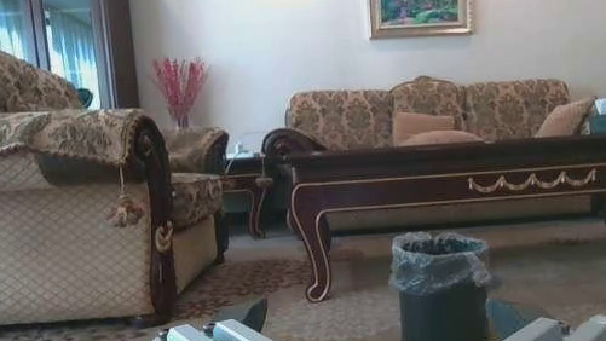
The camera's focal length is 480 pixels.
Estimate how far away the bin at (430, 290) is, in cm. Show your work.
Actual span ≈ 21.1 cm
Edges: (397, 290), (488, 290)
Span in the image = 488 - 397 = 91 px
Depth = focal length · actual span / span in the image = 480 · 21.1 / 91 = 111.3 cm
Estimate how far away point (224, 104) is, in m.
3.71
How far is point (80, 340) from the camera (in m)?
1.41
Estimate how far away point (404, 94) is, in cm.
351.4
